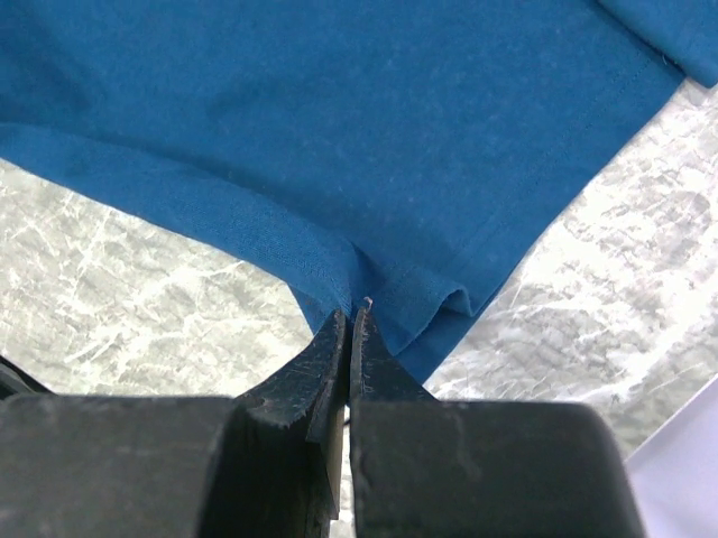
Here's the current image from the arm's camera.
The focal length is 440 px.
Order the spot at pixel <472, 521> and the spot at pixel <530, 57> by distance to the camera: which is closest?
Should be the spot at pixel <472, 521>.

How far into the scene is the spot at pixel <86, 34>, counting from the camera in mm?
I'd estimate 218mm.

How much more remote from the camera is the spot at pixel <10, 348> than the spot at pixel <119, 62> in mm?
Looks like 38mm.

